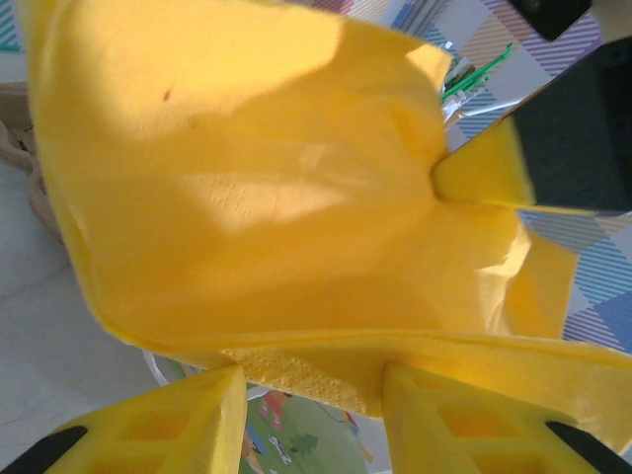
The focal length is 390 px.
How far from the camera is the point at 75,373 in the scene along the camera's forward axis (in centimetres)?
35.2

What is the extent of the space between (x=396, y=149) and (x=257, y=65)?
65 millimetres

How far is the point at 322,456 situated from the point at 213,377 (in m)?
0.199

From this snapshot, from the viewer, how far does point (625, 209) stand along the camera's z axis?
0.137 m

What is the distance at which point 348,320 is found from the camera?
0.385 ft

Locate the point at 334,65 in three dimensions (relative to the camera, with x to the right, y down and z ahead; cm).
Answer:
(0.9, -6.9, 15.3)

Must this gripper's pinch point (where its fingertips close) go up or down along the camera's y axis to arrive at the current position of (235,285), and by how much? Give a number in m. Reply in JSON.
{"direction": "up", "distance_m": 0.022}

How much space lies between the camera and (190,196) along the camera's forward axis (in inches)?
4.31

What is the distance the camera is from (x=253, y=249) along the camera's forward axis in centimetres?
11.5

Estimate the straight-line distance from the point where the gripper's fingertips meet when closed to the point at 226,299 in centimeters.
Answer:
3.3

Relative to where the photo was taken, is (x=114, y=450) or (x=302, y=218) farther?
(x=302, y=218)

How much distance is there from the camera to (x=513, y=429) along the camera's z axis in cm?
6.2

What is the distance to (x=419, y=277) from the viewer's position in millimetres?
134

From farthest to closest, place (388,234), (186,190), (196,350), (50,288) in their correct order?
(50,288) > (388,234) > (186,190) > (196,350)

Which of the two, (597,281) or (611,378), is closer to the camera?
(611,378)

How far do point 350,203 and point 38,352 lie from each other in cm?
35.4

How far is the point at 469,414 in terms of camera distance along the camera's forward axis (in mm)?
69

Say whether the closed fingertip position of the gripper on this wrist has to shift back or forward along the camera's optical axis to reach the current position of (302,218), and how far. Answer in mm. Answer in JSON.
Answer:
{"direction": "forward", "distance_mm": 35}

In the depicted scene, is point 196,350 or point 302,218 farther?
point 302,218

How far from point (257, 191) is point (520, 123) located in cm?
10.0

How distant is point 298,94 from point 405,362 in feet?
0.336

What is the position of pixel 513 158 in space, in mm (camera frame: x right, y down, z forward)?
(76, -30, 145)

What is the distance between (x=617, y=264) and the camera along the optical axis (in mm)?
621

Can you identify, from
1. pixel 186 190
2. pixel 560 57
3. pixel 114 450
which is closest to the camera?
pixel 114 450

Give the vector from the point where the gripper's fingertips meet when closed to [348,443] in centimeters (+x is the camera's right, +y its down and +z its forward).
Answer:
(2.1, 8.4, 13.1)

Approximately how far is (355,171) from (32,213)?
40.9 centimetres

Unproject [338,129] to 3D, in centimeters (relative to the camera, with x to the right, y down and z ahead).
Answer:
(1.1, -4.1, 14.8)
